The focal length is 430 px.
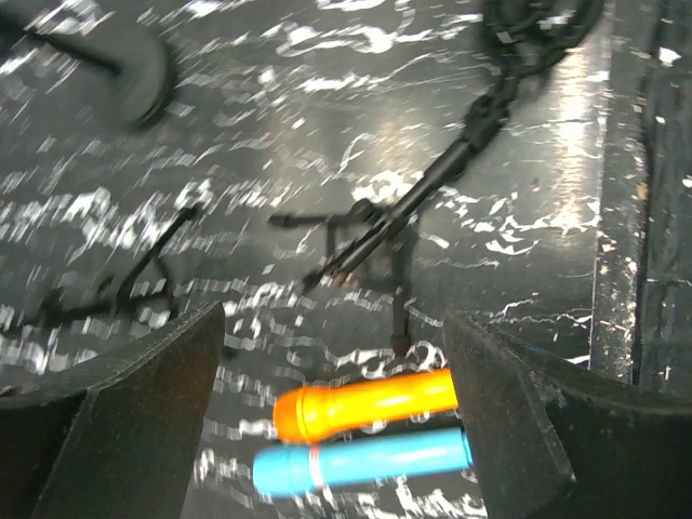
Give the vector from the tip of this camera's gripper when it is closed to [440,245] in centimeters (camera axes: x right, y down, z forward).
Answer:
(9.2, -3.3, 22.5)

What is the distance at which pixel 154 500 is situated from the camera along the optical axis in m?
0.097

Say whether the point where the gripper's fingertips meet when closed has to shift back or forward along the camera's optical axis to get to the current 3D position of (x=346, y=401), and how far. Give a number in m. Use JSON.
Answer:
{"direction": "forward", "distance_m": 0.227}

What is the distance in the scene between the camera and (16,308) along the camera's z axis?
1.723ft

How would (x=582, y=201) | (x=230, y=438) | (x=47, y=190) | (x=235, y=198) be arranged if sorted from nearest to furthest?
(x=582, y=201), (x=235, y=198), (x=230, y=438), (x=47, y=190)

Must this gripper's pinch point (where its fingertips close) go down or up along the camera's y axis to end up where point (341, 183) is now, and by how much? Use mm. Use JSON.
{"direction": "up", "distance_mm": 92}

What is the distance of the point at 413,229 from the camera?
38.0cm

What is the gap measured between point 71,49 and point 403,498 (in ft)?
1.701

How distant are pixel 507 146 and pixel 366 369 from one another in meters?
0.235

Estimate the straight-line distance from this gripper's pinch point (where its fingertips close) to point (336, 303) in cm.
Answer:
25.8

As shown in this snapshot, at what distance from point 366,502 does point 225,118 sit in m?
0.406

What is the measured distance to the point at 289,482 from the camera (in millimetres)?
393

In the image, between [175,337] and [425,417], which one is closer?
[175,337]

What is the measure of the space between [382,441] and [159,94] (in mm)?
401

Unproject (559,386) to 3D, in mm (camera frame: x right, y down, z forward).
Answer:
(41, 23, 78)

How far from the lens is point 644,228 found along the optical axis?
33.3 cm

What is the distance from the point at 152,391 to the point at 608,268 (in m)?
0.361

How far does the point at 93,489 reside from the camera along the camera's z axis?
0.074 metres

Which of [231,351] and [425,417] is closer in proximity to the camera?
[425,417]

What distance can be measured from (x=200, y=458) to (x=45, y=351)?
24.0 centimetres

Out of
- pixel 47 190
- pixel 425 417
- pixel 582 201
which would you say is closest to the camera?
pixel 582 201

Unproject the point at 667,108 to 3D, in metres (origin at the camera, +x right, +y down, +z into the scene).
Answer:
(0.252, -0.118, 0.320)

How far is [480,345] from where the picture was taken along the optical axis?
0.115m

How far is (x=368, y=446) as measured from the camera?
385mm

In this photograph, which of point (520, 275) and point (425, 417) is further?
point (425, 417)

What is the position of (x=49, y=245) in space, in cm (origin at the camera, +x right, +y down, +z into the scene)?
(-34.5, -2.0, 50.1)

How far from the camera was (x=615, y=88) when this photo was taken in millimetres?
328
